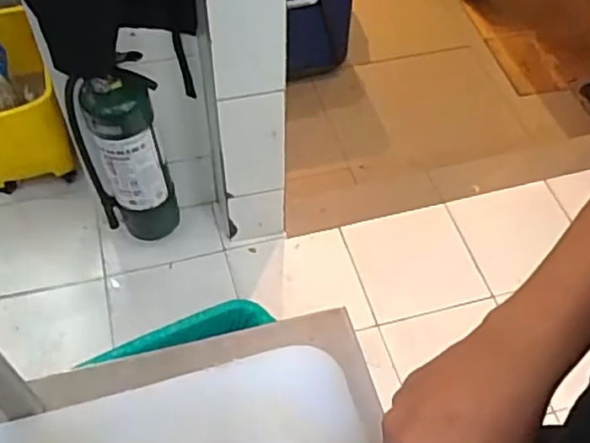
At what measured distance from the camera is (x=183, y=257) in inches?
61.94

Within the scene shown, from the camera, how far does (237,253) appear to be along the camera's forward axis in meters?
1.601

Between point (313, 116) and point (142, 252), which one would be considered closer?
point (142, 252)

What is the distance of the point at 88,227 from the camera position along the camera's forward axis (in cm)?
164.7

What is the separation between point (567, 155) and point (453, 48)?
606 mm

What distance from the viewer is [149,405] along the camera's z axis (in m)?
0.502

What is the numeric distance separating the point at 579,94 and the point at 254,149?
124.2cm

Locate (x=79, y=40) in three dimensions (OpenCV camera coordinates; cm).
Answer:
(-40.4, -33.8, 122.8)

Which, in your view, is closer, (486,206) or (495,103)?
(486,206)

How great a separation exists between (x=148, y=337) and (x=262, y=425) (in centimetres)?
55.1

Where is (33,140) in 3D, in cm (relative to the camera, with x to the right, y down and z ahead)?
(-62.0, -19.2, 154.6)

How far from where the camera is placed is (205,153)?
152.2cm

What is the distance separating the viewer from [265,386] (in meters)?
0.513

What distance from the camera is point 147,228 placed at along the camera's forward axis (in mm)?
1529

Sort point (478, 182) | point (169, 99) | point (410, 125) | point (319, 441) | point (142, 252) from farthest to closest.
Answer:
point (410, 125) > point (478, 182) > point (142, 252) > point (169, 99) > point (319, 441)

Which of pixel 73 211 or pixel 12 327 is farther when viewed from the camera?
pixel 73 211

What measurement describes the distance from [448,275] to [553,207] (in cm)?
35.2

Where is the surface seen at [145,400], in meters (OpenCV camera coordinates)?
(-0.117, 0.140, 0.503)

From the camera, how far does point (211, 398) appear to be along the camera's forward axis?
0.508 m

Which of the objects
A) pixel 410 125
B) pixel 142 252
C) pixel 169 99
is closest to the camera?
pixel 169 99

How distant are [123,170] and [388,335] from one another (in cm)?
68.9

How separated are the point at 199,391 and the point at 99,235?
116.9cm

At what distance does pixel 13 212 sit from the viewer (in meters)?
1.684
